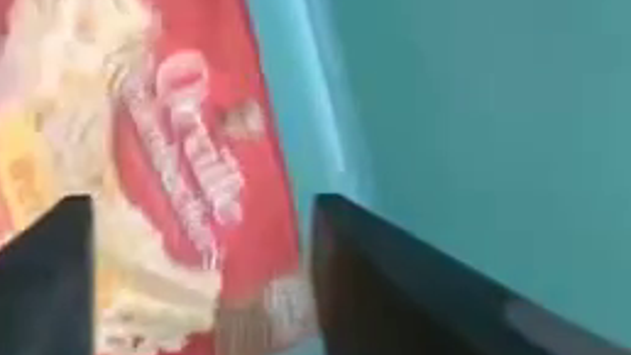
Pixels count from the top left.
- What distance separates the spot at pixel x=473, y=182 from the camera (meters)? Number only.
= 0.266
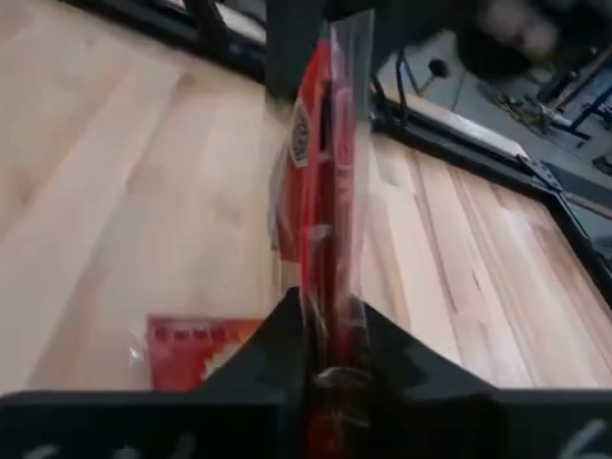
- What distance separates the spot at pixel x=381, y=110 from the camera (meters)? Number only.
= 0.544
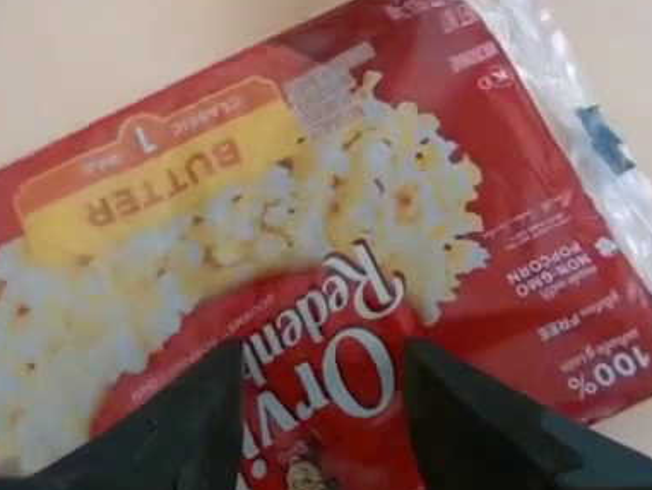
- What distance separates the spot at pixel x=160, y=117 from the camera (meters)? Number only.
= 0.119
